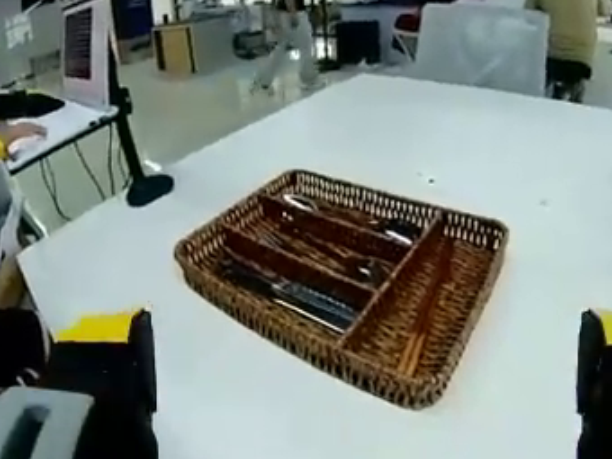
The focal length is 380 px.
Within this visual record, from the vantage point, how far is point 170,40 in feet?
15.16

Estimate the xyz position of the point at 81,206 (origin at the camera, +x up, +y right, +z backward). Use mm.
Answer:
(83, -1538, -2290)

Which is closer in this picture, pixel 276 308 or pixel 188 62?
pixel 276 308

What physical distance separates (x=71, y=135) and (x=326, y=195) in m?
0.49

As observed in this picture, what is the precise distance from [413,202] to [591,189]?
0.35 m

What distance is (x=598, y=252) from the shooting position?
0.41m

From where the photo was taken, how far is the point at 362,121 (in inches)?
34.63

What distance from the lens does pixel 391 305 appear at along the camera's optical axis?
0.41 m

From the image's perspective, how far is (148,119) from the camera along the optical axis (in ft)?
11.77

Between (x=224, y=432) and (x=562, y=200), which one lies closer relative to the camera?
(x=224, y=432)

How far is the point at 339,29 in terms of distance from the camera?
4389 mm

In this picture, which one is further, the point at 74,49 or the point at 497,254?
the point at 74,49

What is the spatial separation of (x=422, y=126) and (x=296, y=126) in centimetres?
30.1

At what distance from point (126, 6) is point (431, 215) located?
6.52 meters

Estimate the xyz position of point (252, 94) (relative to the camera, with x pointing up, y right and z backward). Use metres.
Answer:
(1.407, -0.588, -3.844)

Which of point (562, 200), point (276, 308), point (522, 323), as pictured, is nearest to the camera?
point (522, 323)

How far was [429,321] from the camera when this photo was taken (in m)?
0.39

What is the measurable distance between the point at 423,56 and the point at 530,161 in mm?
685

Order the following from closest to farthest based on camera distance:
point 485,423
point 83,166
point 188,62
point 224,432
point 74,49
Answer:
point 485,423, point 224,432, point 74,49, point 83,166, point 188,62

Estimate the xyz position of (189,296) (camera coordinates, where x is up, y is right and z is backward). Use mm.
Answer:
(-90, -151, -476)

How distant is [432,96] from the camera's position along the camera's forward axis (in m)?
1.00

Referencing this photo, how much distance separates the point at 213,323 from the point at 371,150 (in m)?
0.48

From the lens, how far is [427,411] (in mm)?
312
